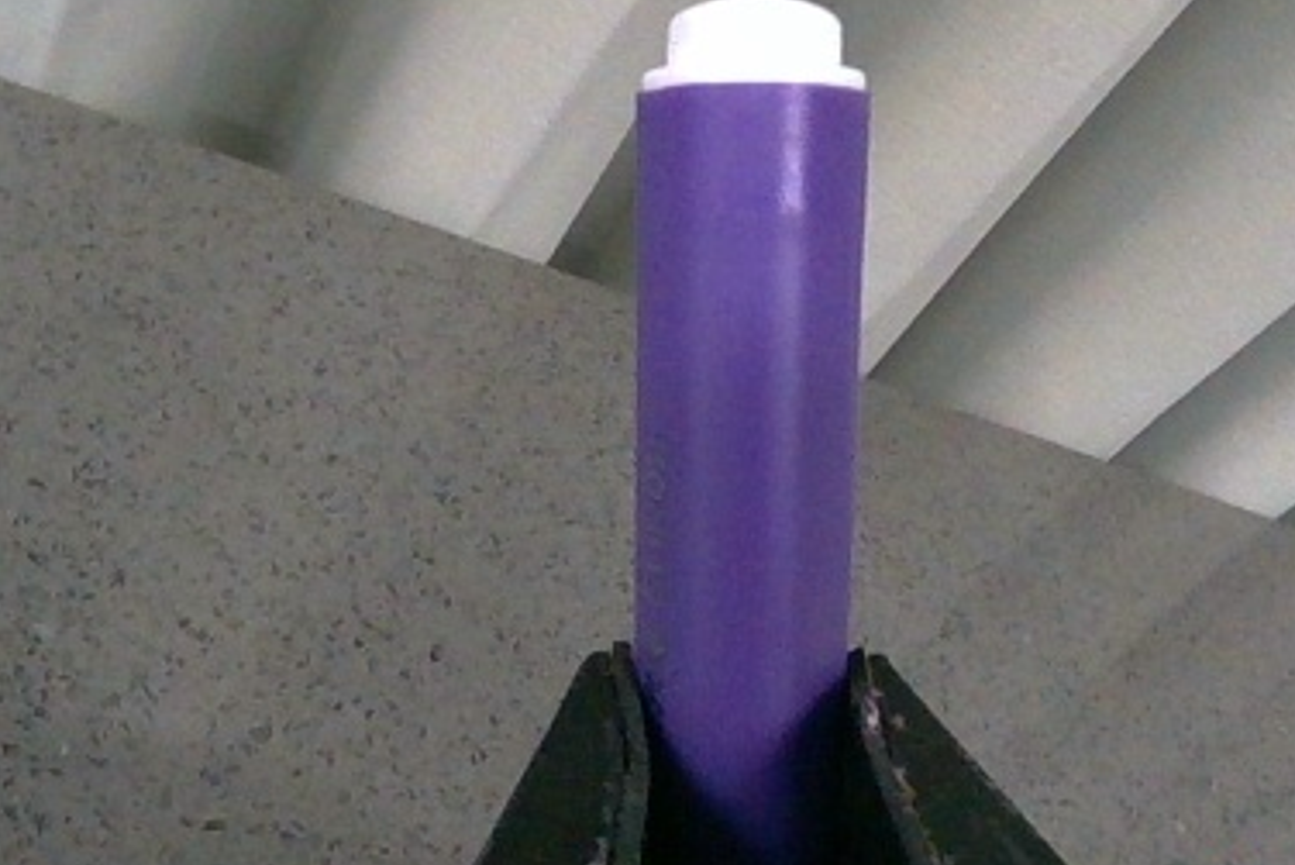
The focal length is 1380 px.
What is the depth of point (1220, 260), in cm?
46.2
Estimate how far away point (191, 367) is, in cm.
31.5
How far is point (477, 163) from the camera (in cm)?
39.6
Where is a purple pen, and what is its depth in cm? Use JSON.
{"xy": [755, 105], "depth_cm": 8.5}
